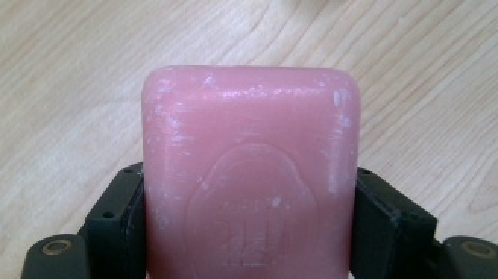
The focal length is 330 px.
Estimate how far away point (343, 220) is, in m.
0.084
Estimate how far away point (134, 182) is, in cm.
9.0
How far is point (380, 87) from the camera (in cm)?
14.6
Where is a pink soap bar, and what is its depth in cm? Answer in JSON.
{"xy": [251, 128], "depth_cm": 7.7}
